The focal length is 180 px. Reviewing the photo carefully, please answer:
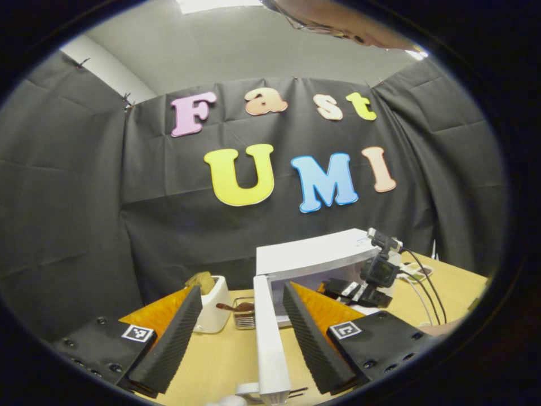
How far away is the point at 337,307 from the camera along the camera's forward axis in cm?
10.1

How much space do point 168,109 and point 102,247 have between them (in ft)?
3.257

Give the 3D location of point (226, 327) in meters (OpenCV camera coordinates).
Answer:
(-0.130, 0.505, 0.482)

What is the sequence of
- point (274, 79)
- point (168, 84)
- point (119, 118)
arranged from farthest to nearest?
point (168, 84)
point (274, 79)
point (119, 118)

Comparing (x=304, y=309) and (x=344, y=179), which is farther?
(x=344, y=179)

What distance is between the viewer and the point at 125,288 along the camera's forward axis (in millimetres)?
551

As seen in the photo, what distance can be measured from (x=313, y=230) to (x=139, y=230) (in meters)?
0.877

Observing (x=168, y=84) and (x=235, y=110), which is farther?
(x=168, y=84)

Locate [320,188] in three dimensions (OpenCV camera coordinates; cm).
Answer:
(26.7, -8.5, 91.8)

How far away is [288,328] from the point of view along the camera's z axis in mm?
451

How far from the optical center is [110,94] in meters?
0.592

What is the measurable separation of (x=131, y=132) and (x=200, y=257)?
3.066 feet

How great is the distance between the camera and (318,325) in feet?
0.268

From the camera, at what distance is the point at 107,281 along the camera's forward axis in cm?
46.5

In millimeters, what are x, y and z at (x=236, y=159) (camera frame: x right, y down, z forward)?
(-167, -256, 889)

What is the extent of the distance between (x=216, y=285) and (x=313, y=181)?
2.341ft

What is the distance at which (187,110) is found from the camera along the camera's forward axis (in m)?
0.892

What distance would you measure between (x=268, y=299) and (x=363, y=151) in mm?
1057

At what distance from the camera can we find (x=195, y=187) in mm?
808

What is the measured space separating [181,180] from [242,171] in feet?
1.030

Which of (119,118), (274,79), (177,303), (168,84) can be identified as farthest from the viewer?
(168,84)

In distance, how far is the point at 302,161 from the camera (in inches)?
36.62
